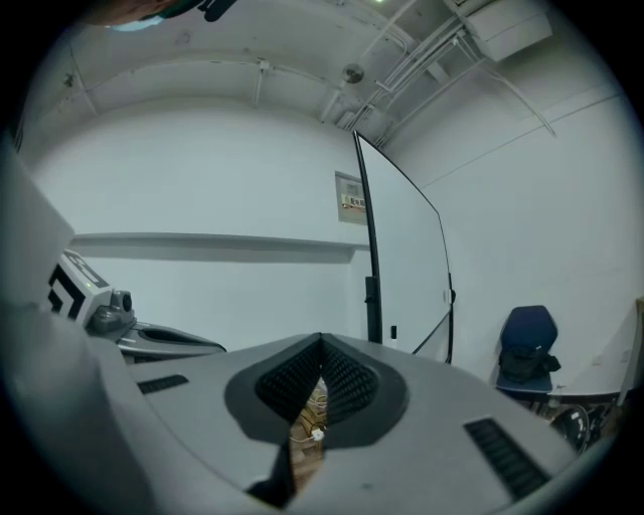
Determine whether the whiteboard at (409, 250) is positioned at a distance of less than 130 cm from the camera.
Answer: yes
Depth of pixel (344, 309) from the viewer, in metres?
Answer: About 1.304 m from the camera.
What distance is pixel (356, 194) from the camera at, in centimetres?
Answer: 148.9 cm.
